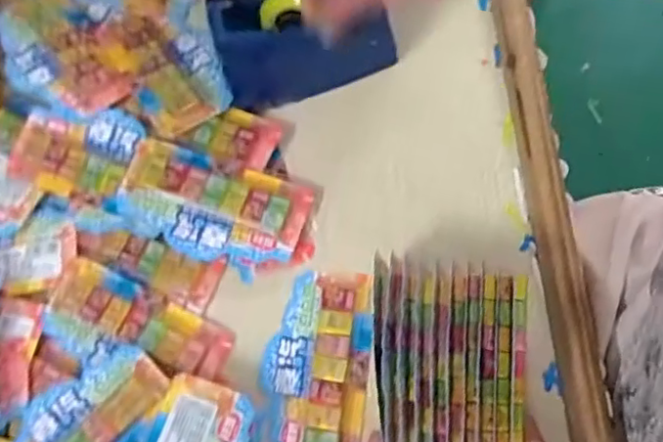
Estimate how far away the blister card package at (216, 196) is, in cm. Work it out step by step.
Edge pixels: (121, 181), (303, 236)
Real size ~ 14.6 cm
Apparent size = sqrt((303 - 121)**2 + (236 - 181)**2) = 190 px
Focal length ~ 600 px
Distance = focal length * real size / apparent size = 600 * 14.6 / 190 = 46.1 cm
